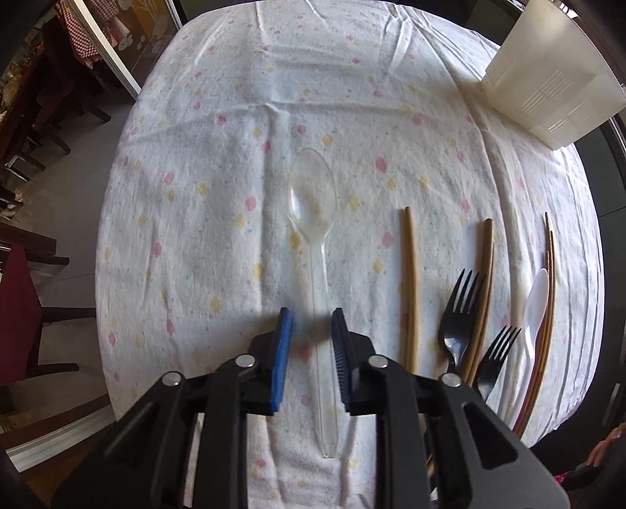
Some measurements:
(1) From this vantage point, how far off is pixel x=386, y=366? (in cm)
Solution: 7 cm
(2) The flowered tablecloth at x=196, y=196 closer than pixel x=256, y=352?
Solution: no
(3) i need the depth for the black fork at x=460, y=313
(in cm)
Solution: 13 cm
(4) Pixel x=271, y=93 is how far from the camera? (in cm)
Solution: 15 cm
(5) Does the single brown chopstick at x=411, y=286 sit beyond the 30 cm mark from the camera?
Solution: no
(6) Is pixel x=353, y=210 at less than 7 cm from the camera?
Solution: no
